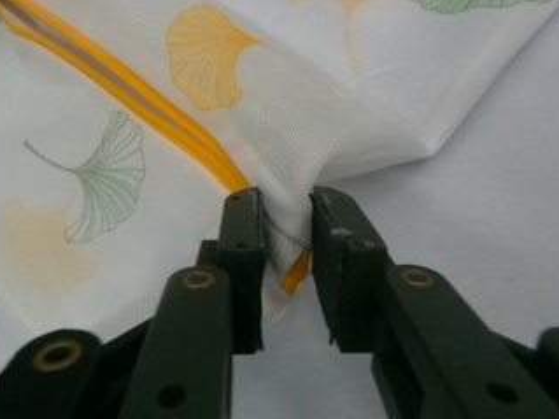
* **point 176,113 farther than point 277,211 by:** 4.9 cm
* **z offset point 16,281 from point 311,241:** 4.7 cm
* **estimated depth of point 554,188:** 11.9 cm
